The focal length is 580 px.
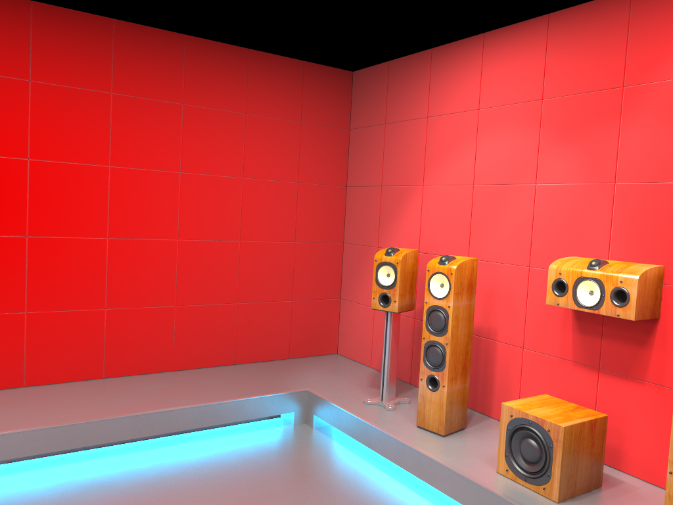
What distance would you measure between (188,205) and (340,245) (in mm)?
1425

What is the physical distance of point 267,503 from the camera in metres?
3.01

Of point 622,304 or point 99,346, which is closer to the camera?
point 622,304

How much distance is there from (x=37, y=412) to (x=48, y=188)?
1432mm

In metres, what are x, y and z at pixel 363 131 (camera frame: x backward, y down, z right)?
(-4.94, -1.02, 0.23)

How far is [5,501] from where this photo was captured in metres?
2.89

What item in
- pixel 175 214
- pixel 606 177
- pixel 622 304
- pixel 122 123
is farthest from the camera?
pixel 175 214

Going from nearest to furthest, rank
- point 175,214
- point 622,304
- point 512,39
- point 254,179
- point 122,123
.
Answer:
point 622,304 → point 512,39 → point 122,123 → point 175,214 → point 254,179

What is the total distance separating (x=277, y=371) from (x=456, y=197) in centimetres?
192

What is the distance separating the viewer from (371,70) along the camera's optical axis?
4.87 metres

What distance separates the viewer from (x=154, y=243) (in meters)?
4.25

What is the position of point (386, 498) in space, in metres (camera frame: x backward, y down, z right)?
(-3.14, 1.32, 0.27)

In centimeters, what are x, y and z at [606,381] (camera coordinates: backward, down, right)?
(-311, 69, 144)

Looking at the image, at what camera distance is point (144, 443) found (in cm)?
367

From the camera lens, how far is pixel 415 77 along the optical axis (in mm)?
4401

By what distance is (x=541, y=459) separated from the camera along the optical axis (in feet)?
9.00

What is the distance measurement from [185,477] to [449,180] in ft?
8.35

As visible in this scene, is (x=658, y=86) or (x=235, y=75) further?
(x=235, y=75)

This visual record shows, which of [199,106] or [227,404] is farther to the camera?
[199,106]

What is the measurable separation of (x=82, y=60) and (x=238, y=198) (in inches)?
56.6

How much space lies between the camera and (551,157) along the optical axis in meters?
3.41

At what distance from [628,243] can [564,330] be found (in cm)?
61

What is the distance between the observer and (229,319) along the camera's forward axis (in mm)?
4639
